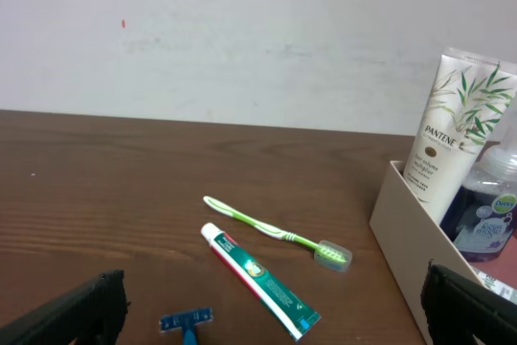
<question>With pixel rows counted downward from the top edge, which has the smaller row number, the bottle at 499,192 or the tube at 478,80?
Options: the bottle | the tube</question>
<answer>the tube</answer>
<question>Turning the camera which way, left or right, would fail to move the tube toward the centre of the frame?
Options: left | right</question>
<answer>left</answer>
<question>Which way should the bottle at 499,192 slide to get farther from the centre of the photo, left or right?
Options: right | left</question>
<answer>right</answer>
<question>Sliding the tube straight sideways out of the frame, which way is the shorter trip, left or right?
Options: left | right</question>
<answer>right</answer>
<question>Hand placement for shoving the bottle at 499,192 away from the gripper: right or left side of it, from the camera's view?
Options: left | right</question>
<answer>left</answer>
